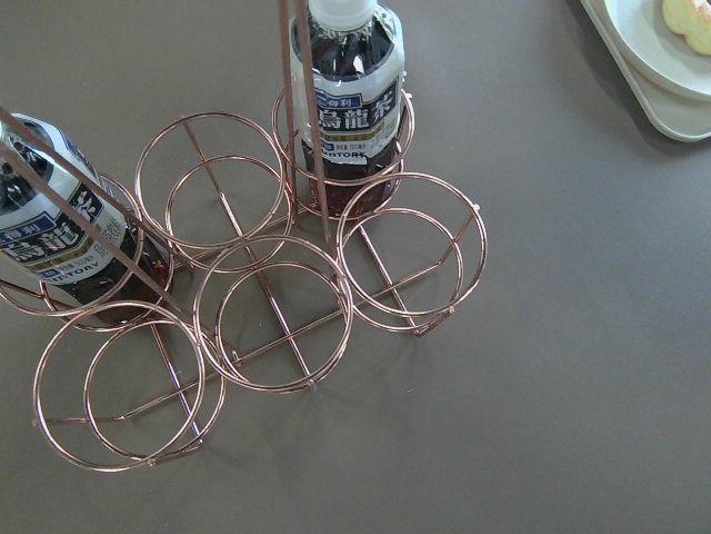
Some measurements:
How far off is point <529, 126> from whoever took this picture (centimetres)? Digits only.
44.9
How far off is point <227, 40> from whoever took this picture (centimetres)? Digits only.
45.8
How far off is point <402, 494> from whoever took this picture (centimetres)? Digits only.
36.4
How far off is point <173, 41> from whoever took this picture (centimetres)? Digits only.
45.6
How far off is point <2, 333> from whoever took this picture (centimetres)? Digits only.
38.2
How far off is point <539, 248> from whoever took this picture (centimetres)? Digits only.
41.9
